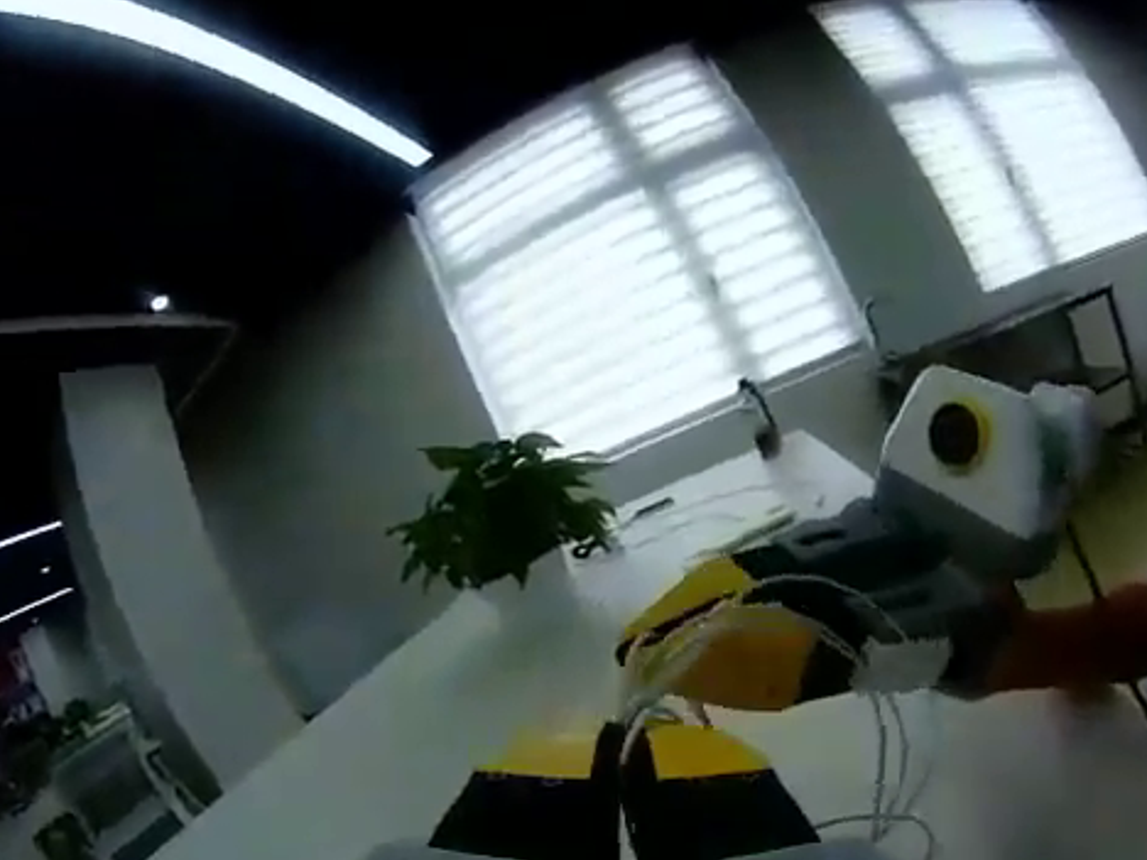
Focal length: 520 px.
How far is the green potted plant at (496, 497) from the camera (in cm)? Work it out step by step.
Real size ≈ 23.3 cm
Edges: (489, 442), (507, 578)
Apparent size = sqrt((507 - 489)^2 + (578 - 442)^2) = 137 px
Depth = focal length * real size / apparent size = 520 * 23.3 / 137 = 88.4 cm
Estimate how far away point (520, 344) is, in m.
2.47
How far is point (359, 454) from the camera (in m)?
2.65
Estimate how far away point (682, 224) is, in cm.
221.8
